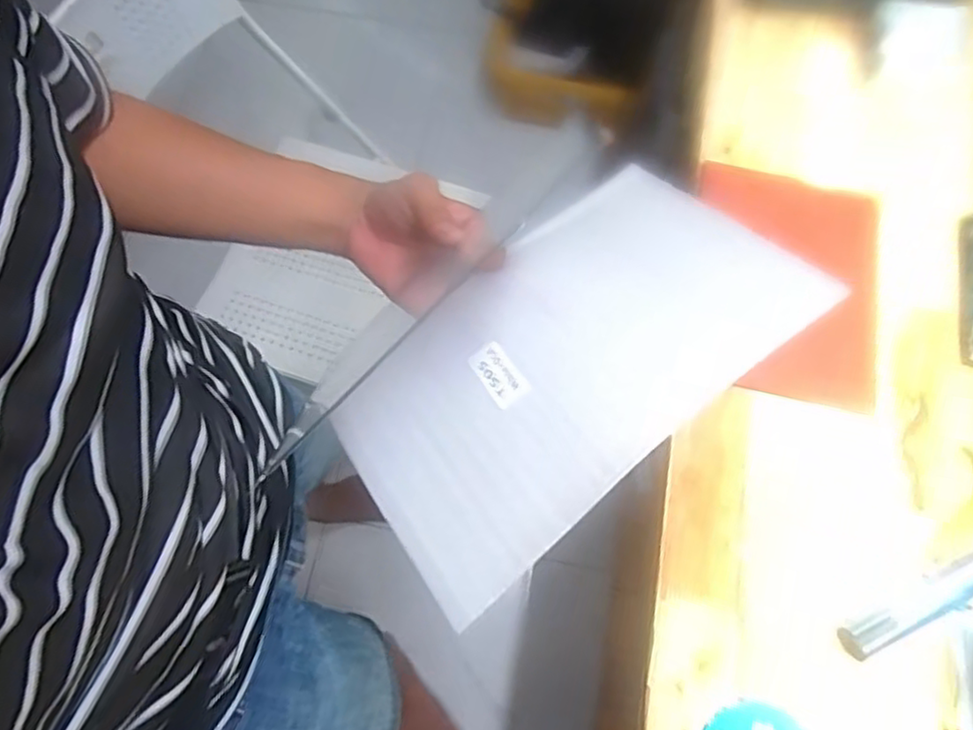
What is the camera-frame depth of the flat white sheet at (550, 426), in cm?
37.8
